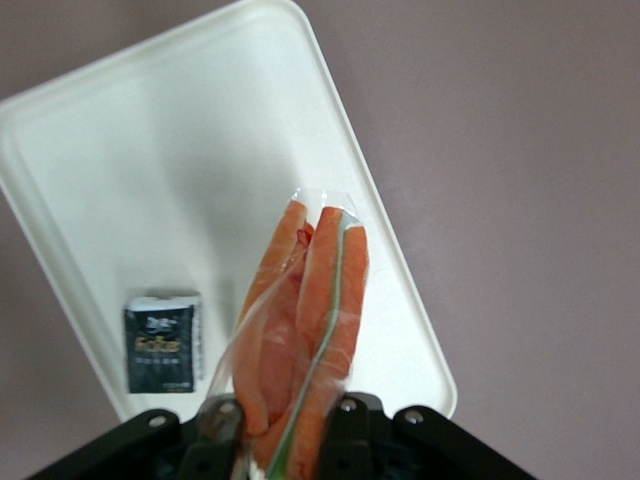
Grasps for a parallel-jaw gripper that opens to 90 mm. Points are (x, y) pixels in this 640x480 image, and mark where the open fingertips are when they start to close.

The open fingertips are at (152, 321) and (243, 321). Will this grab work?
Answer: No

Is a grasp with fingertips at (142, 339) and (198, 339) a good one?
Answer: No

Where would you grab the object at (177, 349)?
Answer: [[122, 342], [218, 331]]

